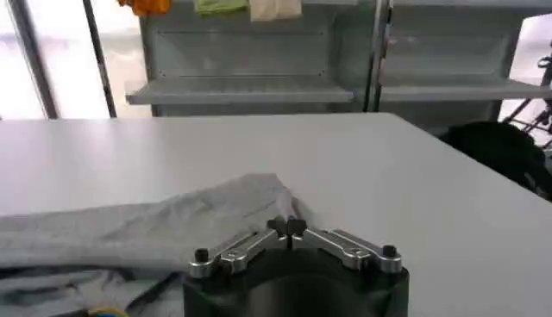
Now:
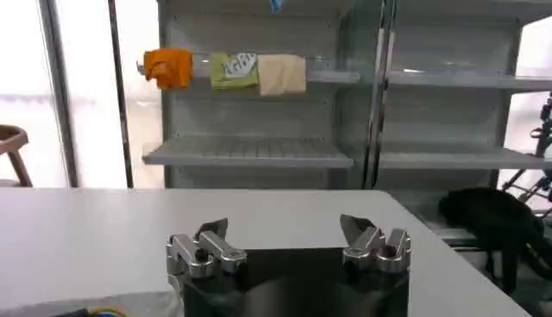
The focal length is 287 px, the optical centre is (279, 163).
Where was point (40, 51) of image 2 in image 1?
out of view
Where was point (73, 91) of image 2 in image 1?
[41, 30]
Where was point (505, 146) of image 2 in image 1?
[510, 77]
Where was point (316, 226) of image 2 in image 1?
[322, 145]
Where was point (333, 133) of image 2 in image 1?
[330, 67]
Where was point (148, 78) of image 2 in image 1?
[122, 4]
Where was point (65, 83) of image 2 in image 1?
[29, 20]
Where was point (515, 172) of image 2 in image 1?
[518, 104]
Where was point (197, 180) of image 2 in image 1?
hidden
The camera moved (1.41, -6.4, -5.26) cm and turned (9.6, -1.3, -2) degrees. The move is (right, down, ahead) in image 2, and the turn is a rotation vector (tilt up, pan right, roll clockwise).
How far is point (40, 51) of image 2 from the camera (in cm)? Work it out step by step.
Same point in image 1: out of view, so can't triangulate
Depth by eye ≈ 168.3 cm
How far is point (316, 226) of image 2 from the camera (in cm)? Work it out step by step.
Same point in image 1: (322, 145)
Lens distortion: small
Without the rotation = (322, 145) rotated by (-9.6, 1.3, 2) degrees = (329, 195)
Disparity in y = 195 − 226 = -31 px
Pixels from centre = 195 − 163 = 32 px
Depth = (focal length × move down − pixels from centre × move ahead) / disparity = (287 × (-6.4) − 32 × (-5.26)) / (-31) = (-1836.8 − (-168.32)) / (-31) = -1668.48 / (-31) = 53.8 cm
